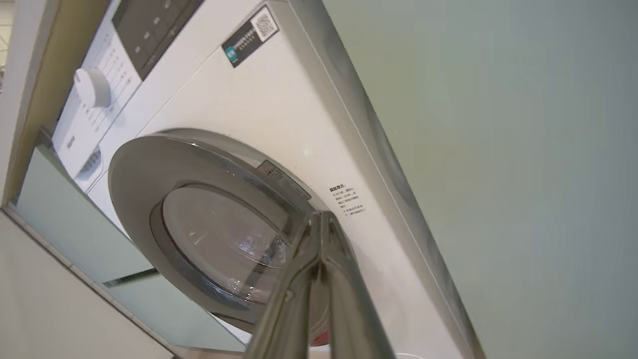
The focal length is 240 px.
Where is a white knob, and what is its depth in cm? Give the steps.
Location: (92, 87)
Edge pixels: (92, 68), (92, 107)
Size in pixels = 107 − 68 = 39 px
Physical size ≈ 5.5 cm
Distance = focal length × physical size ÷ size in pixels = 240 × 5.5 ÷ 39 = 33.8 cm
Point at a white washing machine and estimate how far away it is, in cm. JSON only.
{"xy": [249, 114], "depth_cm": 27.9}
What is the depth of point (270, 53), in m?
0.233
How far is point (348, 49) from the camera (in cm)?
22.4
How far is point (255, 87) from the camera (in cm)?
25.8
